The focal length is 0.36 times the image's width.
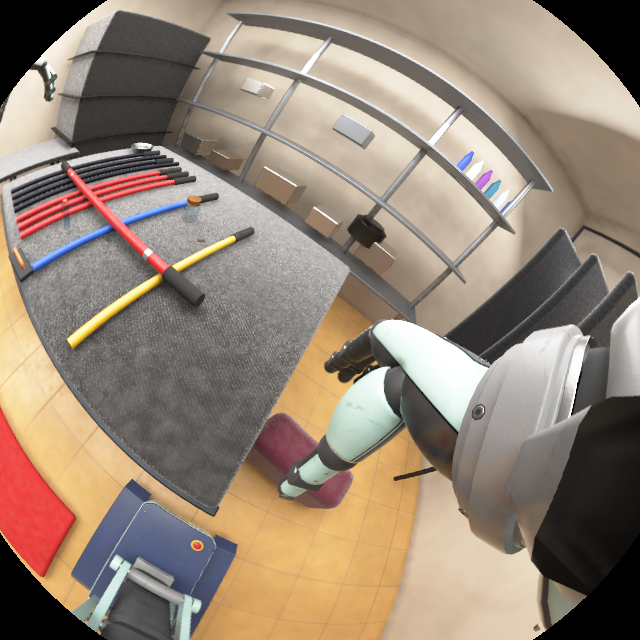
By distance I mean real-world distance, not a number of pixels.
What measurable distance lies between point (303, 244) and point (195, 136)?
159.1 cm

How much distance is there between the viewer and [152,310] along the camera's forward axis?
476 millimetres

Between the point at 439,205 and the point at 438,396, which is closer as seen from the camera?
the point at 438,396

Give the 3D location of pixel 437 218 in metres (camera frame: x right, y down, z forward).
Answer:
(1.000, -0.863, 1.666)

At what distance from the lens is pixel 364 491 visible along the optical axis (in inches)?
46.06

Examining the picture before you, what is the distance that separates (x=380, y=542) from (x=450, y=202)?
8.406 ft

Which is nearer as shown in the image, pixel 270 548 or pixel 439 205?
pixel 270 548

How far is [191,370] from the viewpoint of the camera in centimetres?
45.5

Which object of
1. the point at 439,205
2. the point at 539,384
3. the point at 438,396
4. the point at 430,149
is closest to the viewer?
the point at 539,384

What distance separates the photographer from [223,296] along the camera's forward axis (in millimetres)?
638

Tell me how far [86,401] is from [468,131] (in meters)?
2.52

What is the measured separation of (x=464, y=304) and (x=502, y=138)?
5.137 feet

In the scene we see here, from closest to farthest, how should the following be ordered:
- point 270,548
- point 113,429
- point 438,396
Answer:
point 438,396
point 113,429
point 270,548

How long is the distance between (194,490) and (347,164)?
7.132 ft

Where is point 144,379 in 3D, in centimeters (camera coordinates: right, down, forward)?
(-36.7, 12.4, 37.6)

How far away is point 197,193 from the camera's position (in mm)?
906

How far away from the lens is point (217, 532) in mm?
657

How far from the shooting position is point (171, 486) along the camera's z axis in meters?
0.31

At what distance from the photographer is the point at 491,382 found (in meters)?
0.04

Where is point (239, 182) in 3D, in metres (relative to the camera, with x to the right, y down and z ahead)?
(-0.662, -1.131, 1.596)

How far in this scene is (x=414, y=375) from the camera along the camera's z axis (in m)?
0.07

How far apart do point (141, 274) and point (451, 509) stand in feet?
6.59

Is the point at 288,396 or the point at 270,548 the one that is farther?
the point at 288,396
